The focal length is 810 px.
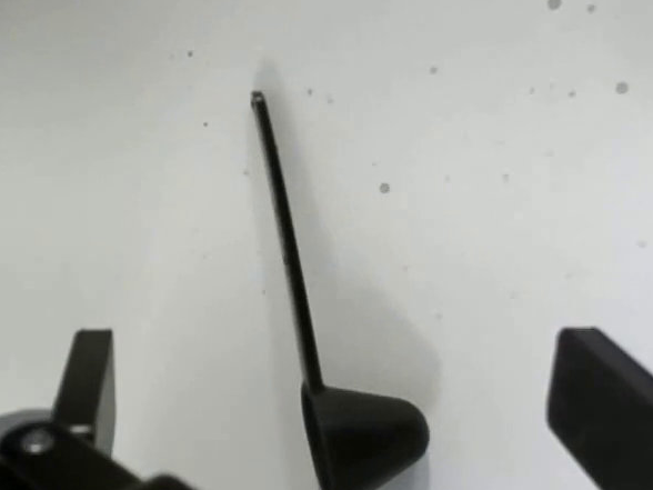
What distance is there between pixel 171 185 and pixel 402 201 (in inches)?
2.46

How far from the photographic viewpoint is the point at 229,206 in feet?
0.732

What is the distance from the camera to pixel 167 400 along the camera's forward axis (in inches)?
9.48

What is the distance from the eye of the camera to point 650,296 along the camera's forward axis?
215 millimetres

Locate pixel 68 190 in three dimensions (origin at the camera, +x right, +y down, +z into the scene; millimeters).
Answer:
(-75, -16, 229)

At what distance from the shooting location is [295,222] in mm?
222

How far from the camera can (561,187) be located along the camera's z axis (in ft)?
0.693

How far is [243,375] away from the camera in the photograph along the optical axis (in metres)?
0.235

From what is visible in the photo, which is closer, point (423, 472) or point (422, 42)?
point (422, 42)

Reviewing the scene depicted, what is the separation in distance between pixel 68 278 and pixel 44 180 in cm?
3.0

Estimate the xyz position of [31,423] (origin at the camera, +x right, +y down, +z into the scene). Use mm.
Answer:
(-42, 26, 112)

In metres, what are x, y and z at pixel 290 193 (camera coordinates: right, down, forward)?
(-0.010, -0.014, 0.220)

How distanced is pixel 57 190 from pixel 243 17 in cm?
7.3

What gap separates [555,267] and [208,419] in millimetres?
105

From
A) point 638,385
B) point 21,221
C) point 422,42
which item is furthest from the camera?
point 21,221

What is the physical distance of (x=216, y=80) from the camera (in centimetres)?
21.5

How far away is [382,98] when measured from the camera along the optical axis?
0.692ft

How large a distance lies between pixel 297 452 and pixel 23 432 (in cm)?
13.9

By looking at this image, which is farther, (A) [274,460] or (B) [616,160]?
(A) [274,460]

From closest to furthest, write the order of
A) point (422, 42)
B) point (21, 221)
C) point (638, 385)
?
1. point (638, 385)
2. point (422, 42)
3. point (21, 221)

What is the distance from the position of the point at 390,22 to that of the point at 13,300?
13.6 centimetres

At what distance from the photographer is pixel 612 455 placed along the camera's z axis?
0.489 ft
